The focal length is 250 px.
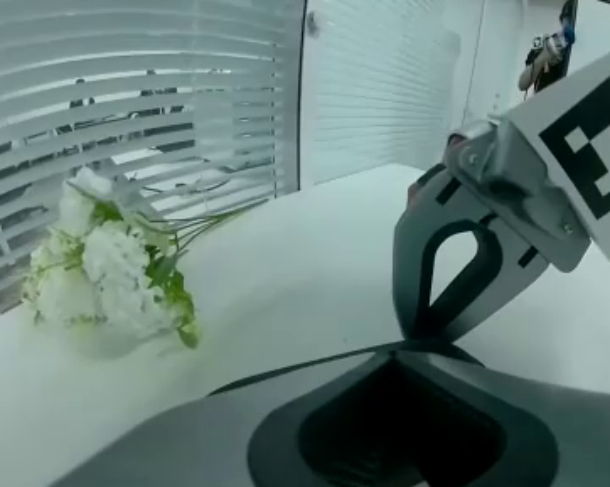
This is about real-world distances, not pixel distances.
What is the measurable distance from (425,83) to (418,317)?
0.766m

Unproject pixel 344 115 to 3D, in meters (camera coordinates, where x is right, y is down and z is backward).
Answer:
(0.064, -0.243, -0.450)

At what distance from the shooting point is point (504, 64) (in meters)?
1.314

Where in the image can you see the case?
(302, 371)

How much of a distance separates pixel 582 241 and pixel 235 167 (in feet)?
1.257

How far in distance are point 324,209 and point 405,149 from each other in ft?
1.510

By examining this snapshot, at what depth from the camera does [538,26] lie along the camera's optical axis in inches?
64.10

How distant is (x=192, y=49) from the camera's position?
0.253 meters

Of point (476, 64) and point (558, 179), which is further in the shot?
point (476, 64)

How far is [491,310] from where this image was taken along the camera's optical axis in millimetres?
120

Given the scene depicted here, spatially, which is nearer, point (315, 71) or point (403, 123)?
point (315, 71)

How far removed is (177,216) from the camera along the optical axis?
0.325 metres

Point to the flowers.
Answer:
(107, 268)

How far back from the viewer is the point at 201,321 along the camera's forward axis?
20.8cm

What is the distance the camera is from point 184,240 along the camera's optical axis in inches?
12.37

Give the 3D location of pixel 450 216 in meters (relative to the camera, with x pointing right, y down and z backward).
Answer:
(0.075, -0.014, -0.117)

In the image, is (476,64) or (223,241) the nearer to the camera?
(223,241)

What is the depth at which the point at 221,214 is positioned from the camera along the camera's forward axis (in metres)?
0.359

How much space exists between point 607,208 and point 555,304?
0.180 metres
